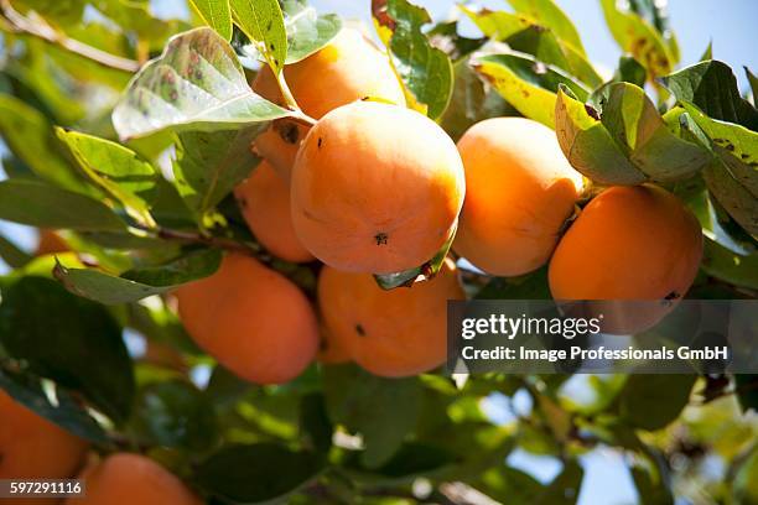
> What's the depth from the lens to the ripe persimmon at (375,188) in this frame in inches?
23.7
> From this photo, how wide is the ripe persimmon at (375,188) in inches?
2.9
